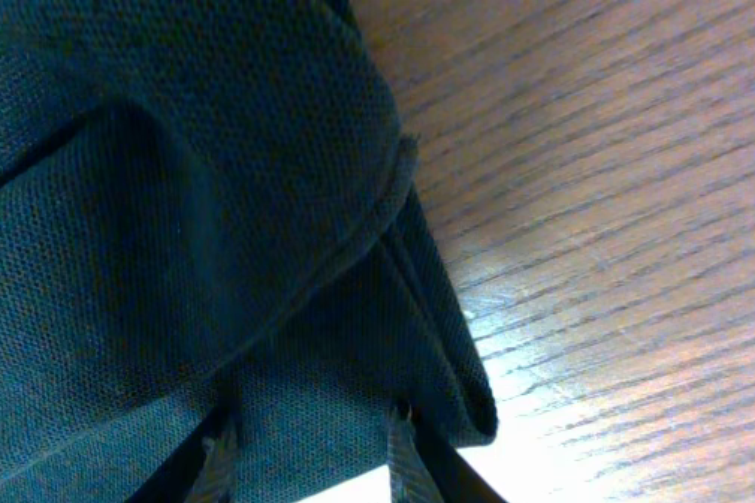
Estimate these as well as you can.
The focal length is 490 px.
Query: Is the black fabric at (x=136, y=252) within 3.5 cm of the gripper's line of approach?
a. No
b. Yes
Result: a
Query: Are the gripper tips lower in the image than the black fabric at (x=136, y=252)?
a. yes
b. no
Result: a
